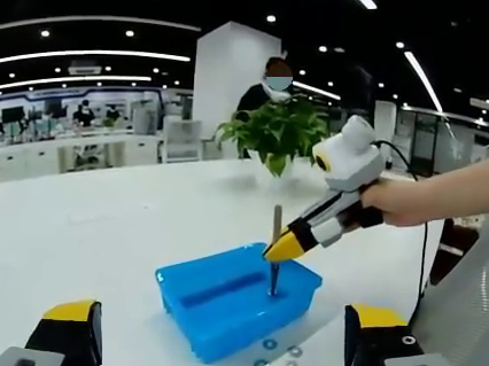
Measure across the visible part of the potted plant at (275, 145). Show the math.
Physical size: about 23.6 cm
Edges: (263, 106), (285, 173)
Size in pixels = sqrt((285 - 263)^2 + (173 - 106)^2) = 71 px
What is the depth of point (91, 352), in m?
0.06
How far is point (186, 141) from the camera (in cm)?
294.8
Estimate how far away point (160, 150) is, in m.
2.91
